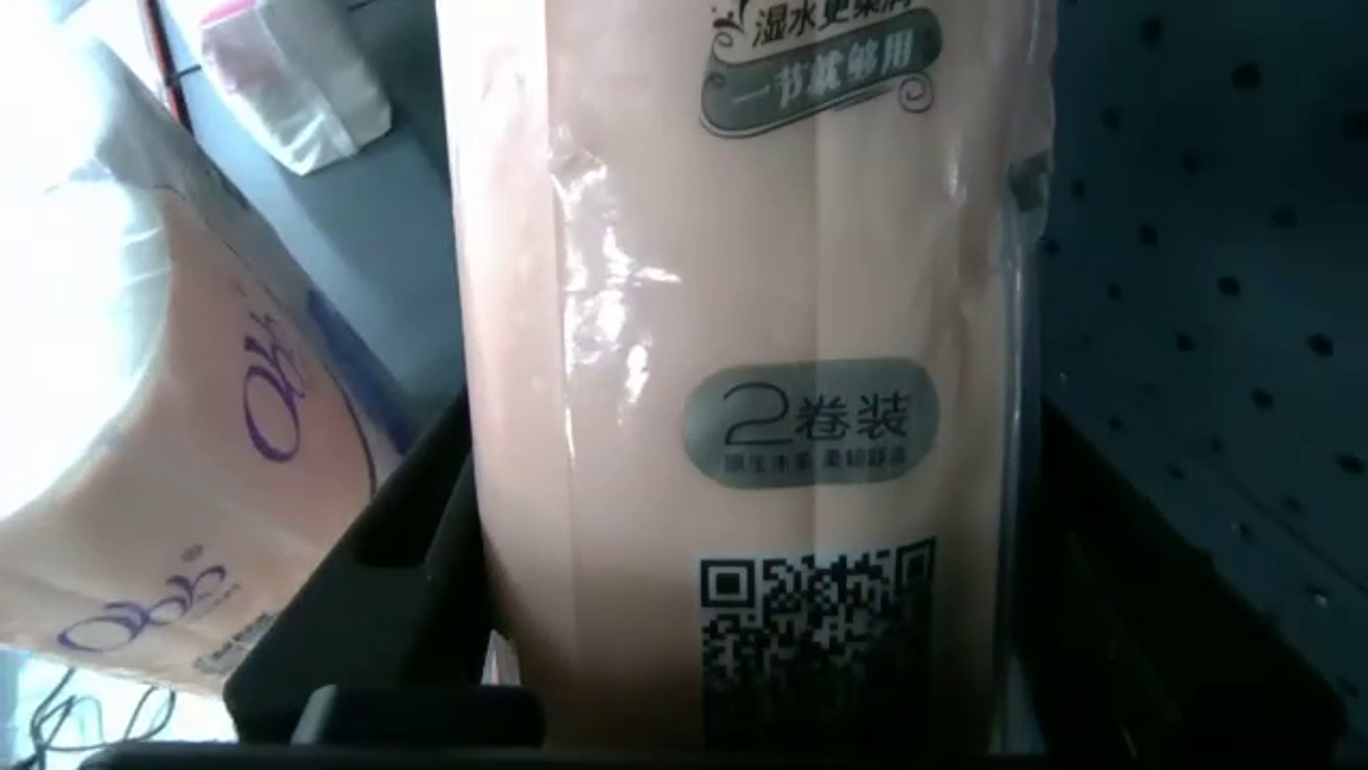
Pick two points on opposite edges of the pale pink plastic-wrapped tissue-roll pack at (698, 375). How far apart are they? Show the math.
True span: about 6.2 cm
Endpoints: (469, 375), (1018, 375)
Span in the image = 1018 - 469 = 549 px
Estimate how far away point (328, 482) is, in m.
0.158
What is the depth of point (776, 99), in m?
0.066
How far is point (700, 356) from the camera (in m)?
0.071
